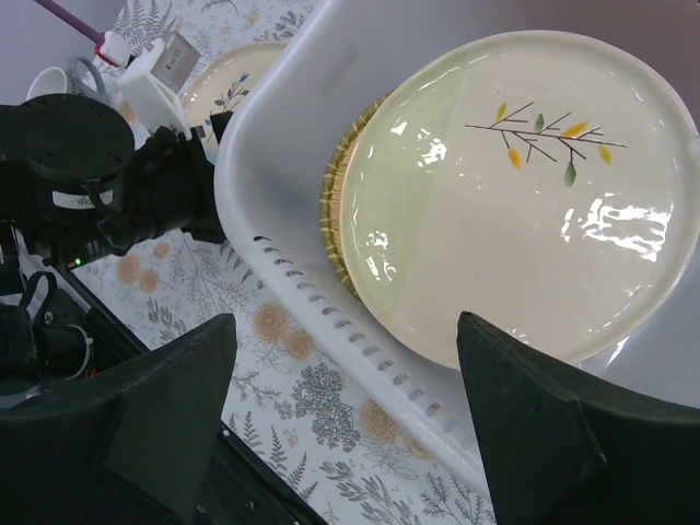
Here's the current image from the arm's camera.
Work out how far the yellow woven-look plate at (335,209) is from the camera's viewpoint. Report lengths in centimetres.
Somewhere near 32.8 centimetres.
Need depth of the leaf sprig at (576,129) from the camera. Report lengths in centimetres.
The camera is 24.6 centimetres from the leaf sprig at (576,129).
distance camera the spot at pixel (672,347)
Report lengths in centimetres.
Roughly 31.3 centimetres.
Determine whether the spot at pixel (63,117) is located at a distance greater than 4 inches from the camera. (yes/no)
Yes
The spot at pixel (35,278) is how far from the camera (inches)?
About 21.1 inches from the camera.
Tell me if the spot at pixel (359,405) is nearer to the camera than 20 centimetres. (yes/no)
No
